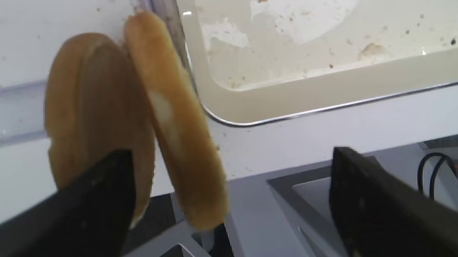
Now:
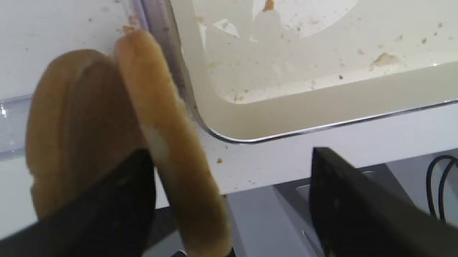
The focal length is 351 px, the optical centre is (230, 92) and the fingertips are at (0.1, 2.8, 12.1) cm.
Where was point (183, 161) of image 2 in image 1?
[185, 122]
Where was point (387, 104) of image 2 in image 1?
[375, 90]
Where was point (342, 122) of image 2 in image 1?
[330, 107]
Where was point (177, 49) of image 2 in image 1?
[179, 36]
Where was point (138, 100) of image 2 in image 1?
[145, 69]
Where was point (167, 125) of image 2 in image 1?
[172, 90]
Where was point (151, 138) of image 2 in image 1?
[156, 102]
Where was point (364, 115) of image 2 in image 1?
[352, 100]
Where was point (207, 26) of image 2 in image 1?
[206, 15]
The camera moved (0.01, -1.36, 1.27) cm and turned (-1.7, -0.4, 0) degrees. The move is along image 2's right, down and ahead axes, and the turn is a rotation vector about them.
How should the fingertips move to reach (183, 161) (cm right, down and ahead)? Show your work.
In image 1: (185, 122)
Lens distortion: small
With the camera's turn undone = (185, 122) rotated by (1.7, 0.4, 0) degrees = (188, 112)
Parallax in y = 112 - 161 = -49 px
Pixels from centre = 112 - 92 = 20 px
Depth = (focal length * move down - pixels from centre * move ahead) / parallax = (351 * (-1.36) - 20 * 1.27) / (-49) = (-477.36 - 25.4) / (-49) = -502.76 / (-49) = 10.3 cm
Right of the camera = (x - centre x) * depth / focal length = (183 - 230) * 10.3 / 351 = -1.4 cm
Down from the camera = (y - centre y) * depth / focal length = (161 - 92) * 10.3 / 351 = 2.0 cm
Offset = (right, down, depth) - fingertips = (-1.4, 2.0, 10.3) - (0.1, 2.8, 12.1) = (-1.5, -0.8, -1.8) cm
Between the fingers? maybe
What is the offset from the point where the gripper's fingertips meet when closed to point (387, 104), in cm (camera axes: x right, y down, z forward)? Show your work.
In image 1: (375, 90)
Lens distortion: small
With the camera's turn undone = (375, 90) rotated by (1.7, 0.4, 0) degrees = (378, 80)
Parallax in y = 80 - 104 = -24 px
Pixels from centre = 80 - 92 = -12 px
Depth = (focal length * move down - pixels from centre * move ahead) / parallax = (351 * (-1.36) - (-12) * 1.27) / (-24) = (-477.36 - (-15.24)) / (-24) = -462.12 / (-24) = 19.3 cm
Right of the camera = (x - centre x) * depth / focal length = (387 - 230) * 19.3 / 351 = 8.6 cm
Down from the camera = (y - centre y) * depth / focal length = (104 - 92) * 19.3 / 351 = 0.7 cm
Offset = (right, down, depth) - fingertips = (8.6, 0.7, 19.3) - (0.1, 2.8, 12.1) = (8.5, -2.1, 7.2) cm
Between the fingers? no
